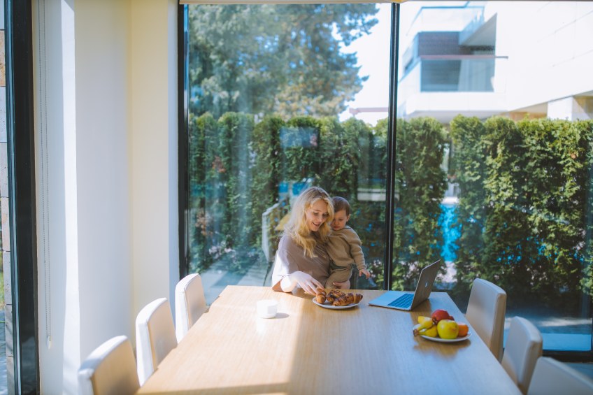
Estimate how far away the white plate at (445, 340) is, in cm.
235.2
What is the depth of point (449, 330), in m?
2.361
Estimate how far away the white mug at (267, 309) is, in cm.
268.4
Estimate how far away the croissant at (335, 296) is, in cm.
292.9
